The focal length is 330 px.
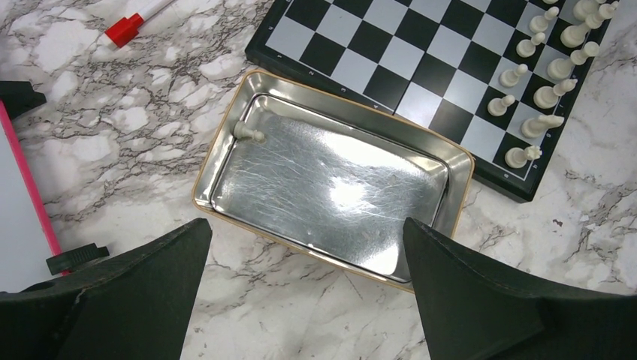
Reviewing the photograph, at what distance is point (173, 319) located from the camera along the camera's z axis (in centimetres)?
11.0

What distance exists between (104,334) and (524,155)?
0.950ft

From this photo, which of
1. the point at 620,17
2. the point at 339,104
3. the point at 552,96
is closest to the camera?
the point at 339,104

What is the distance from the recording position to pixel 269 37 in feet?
0.938

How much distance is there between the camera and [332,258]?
10.85 inches

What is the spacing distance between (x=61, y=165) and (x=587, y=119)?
0.484 meters

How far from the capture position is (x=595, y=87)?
1.024 feet

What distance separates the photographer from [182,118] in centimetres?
29.0

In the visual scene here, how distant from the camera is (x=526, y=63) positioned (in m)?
0.294

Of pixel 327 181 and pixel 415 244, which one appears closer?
pixel 415 244

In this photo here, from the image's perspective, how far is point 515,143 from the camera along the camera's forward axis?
28.4cm

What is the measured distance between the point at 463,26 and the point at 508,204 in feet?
0.550

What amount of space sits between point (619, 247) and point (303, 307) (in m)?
0.291

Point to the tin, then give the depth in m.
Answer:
(300, 172), 0.285 m

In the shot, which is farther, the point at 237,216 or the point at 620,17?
the point at 620,17

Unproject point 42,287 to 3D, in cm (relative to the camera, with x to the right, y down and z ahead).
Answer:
(-6.4, 2.4, 7.4)

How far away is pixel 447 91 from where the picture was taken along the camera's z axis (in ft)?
0.941

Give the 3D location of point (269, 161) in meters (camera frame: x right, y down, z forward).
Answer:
(-0.046, -0.019, 0.285)
